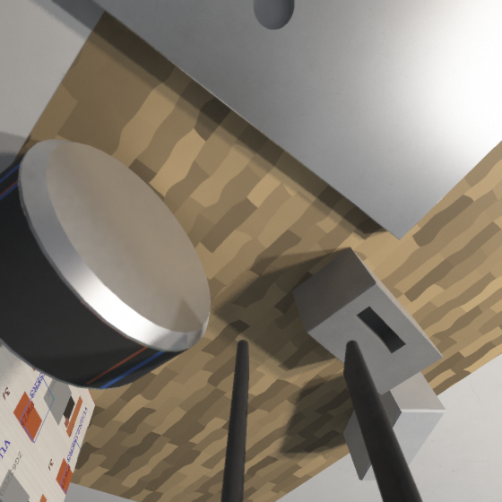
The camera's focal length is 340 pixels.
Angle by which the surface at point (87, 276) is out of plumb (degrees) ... 43 degrees
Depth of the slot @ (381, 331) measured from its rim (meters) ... 0.014 meters
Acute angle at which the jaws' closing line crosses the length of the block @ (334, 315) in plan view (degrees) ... 49 degrees
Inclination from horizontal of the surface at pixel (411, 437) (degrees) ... 0 degrees
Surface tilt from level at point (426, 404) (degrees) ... 89 degrees
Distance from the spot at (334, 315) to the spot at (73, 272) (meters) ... 0.118 meters
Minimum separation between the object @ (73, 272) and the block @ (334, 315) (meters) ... 0.052 meters
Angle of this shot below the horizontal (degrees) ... 60 degrees
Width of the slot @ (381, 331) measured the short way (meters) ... 0.009 meters
